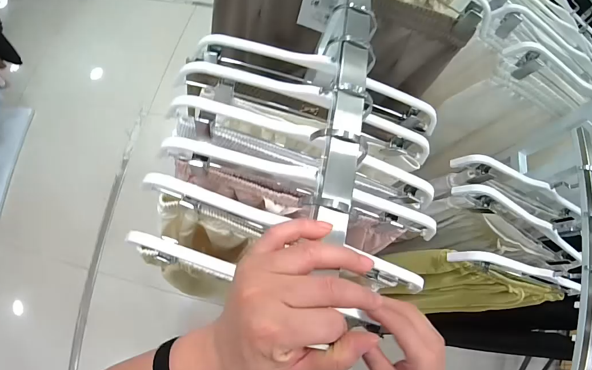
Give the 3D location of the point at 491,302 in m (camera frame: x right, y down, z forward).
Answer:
(0.394, 0.208, 0.588)

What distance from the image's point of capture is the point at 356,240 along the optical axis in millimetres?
495

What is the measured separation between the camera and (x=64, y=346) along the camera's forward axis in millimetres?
1130

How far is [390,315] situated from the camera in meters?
0.329

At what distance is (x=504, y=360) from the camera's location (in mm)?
1617

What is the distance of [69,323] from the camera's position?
1195 millimetres

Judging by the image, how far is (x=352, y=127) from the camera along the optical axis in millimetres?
295

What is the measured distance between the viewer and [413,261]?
1.777 ft

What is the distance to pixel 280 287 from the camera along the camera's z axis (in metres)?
0.215

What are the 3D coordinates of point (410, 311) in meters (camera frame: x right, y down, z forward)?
(0.125, 0.127, 0.340)

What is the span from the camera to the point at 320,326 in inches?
8.09
